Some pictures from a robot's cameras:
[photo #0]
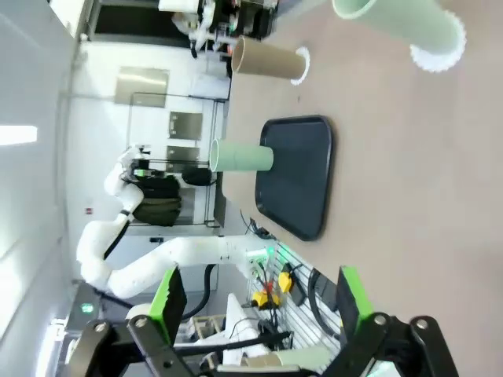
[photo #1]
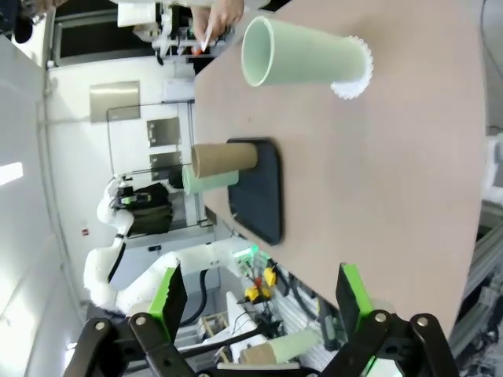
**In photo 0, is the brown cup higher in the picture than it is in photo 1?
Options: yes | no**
yes

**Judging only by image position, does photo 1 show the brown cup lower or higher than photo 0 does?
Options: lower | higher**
lower

